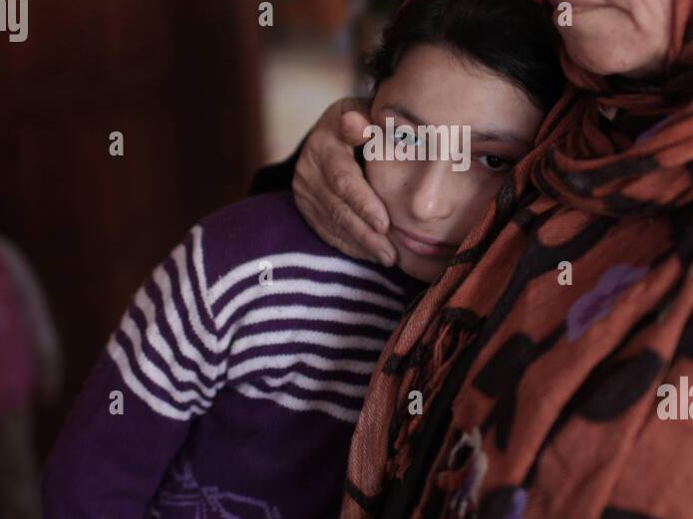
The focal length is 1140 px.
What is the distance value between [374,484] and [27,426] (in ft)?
7.28

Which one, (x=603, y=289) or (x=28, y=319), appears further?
(x=28, y=319)

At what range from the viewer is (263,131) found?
3.79m

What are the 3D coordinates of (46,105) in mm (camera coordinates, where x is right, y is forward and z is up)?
(-871, 3356, 451)

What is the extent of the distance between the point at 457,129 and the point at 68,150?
2504 millimetres

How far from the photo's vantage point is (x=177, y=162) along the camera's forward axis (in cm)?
373

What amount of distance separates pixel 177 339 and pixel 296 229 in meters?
0.16

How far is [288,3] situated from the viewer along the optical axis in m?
5.76

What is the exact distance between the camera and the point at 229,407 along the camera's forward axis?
122cm

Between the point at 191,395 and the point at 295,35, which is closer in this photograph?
the point at 191,395

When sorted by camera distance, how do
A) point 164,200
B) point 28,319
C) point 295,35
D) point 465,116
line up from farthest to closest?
point 295,35 > point 164,200 > point 28,319 > point 465,116

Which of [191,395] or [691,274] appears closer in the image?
[691,274]

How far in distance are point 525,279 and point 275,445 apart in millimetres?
362

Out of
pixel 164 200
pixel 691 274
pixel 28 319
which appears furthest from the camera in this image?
pixel 164 200

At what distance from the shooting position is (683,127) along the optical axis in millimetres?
891

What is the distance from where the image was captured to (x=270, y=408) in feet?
3.94

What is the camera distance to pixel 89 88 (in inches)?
135

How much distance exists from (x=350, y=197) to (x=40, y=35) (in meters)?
2.41

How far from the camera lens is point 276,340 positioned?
118 cm

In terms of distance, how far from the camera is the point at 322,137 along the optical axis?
1217 mm

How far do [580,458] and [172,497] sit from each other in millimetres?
551

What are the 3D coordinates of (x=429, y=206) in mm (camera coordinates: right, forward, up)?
(80, 1101, 51)

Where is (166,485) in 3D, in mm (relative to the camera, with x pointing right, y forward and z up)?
(-199, 1298, -250)
